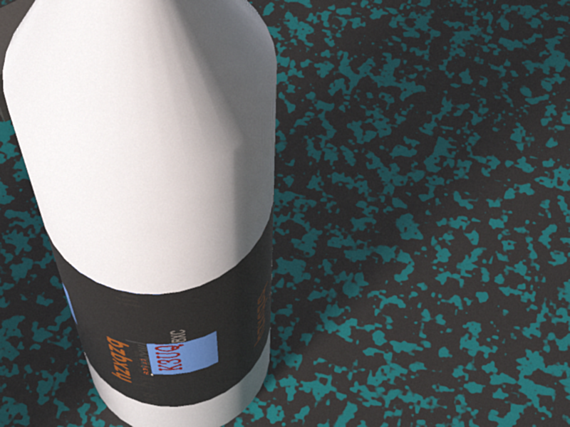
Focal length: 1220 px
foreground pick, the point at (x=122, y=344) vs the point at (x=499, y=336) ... point at (x=122, y=344)
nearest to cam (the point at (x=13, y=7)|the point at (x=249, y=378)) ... point at (x=249, y=378)
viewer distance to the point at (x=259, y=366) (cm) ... 56
